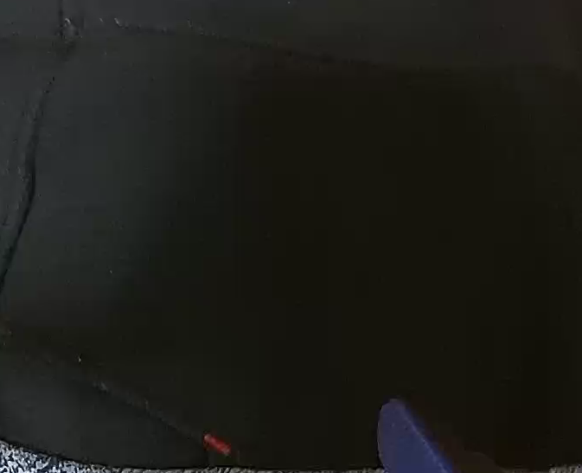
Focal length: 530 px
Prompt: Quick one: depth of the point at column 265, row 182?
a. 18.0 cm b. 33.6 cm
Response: a.

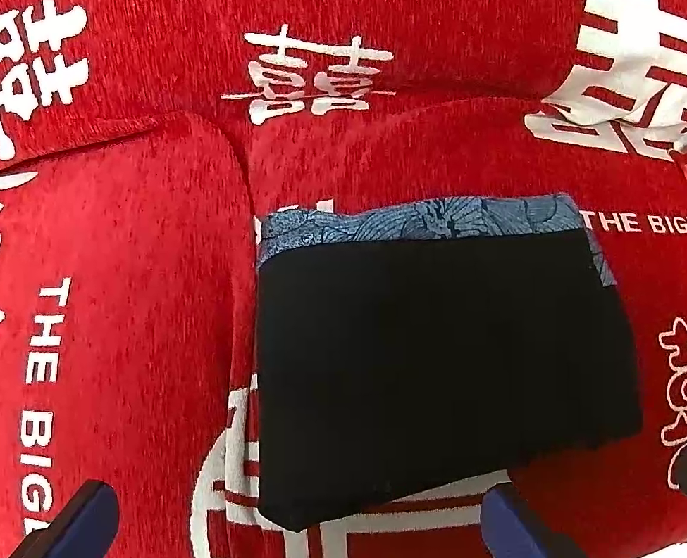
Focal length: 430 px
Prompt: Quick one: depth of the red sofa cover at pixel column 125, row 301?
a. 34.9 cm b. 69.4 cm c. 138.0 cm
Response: a.

